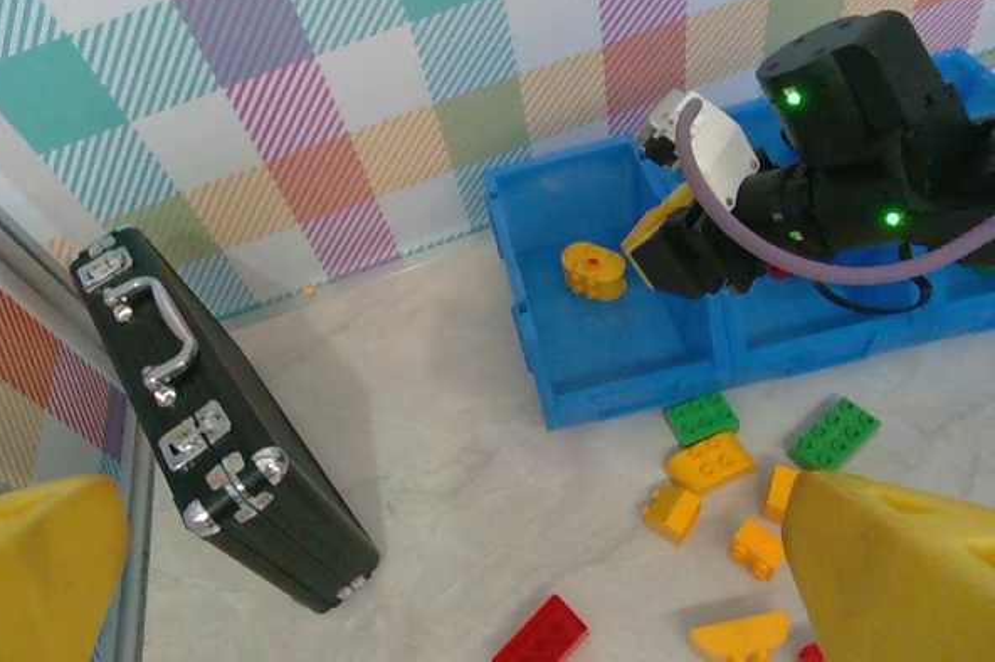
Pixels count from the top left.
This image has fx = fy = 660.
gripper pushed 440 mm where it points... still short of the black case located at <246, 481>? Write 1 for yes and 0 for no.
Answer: 0
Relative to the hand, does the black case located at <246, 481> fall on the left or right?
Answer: Left.
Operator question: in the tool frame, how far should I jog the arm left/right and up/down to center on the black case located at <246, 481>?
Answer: 113 mm to the left, 201 mm down.
